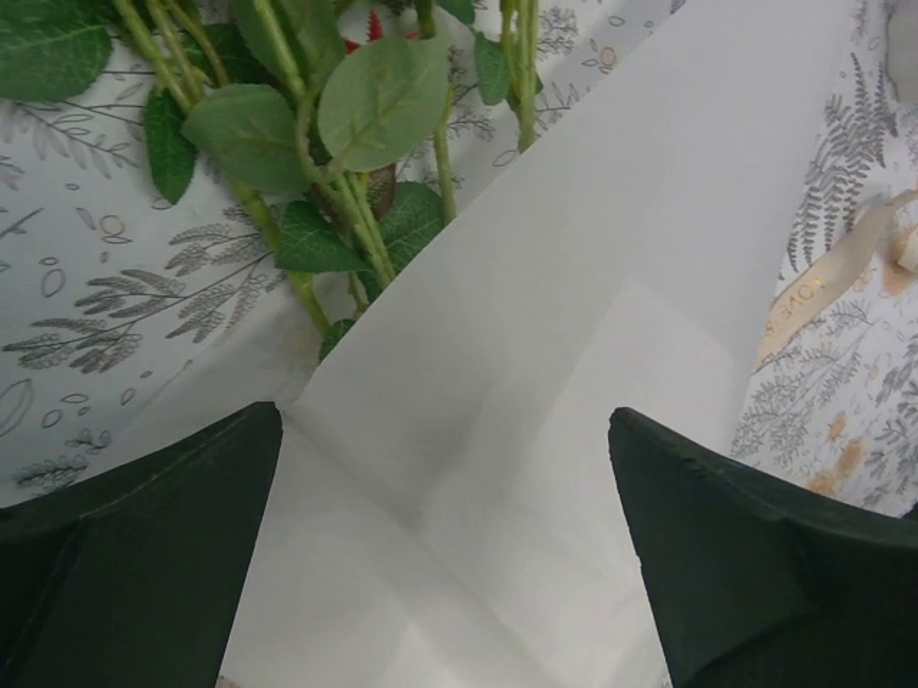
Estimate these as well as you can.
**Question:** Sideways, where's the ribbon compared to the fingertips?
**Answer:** right by 234 mm

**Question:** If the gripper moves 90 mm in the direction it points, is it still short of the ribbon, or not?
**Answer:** yep

